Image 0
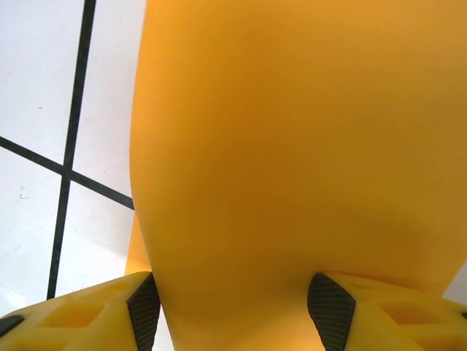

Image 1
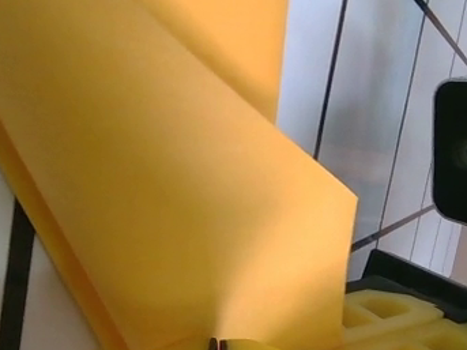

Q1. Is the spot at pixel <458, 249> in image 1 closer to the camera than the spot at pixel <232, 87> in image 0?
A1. no

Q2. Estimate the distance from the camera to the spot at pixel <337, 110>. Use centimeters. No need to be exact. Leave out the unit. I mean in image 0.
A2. 7

